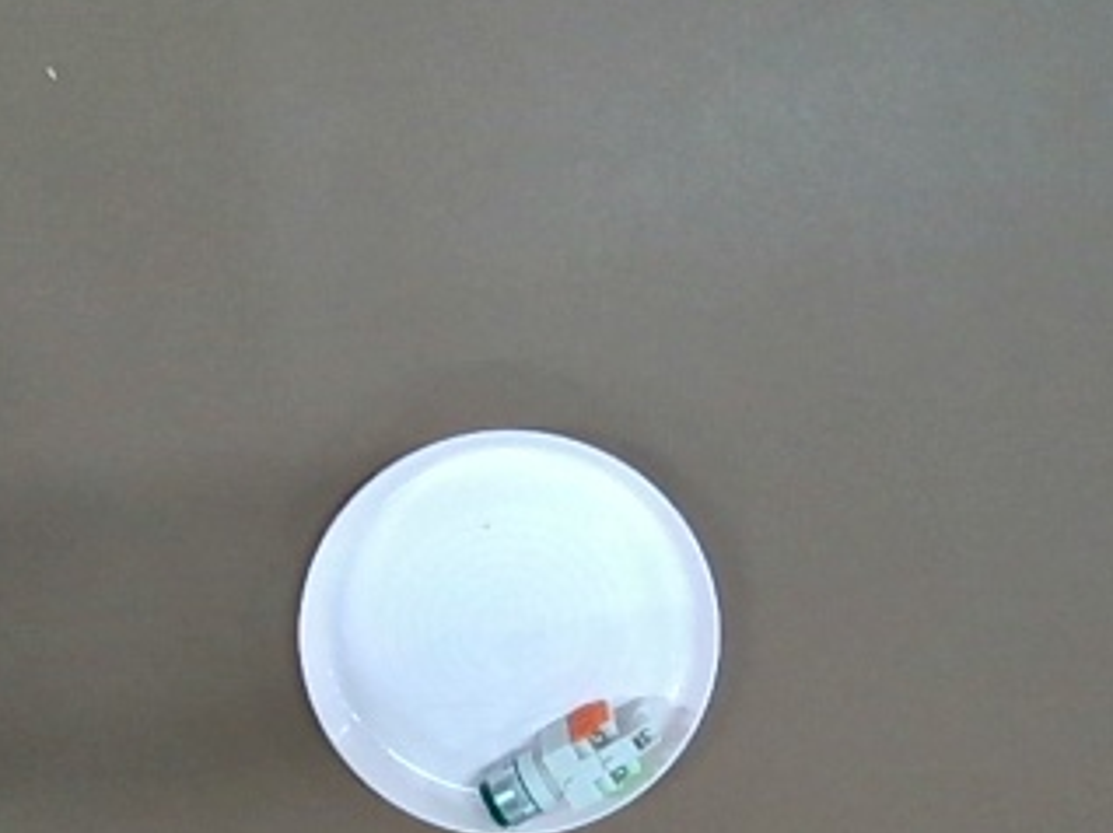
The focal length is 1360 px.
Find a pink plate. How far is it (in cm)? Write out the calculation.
Pixel: (512, 631)
Endpoints: (299, 635), (719, 635)
Apparent size = 719 - 299 = 420 px
Physical size ≈ 18.6 cm
Depth = focal length × physical size / apparent size = 1360 × 18.6 / 420 = 60.2 cm
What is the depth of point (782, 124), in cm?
56.7
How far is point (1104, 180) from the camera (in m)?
0.571
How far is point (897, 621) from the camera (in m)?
0.612
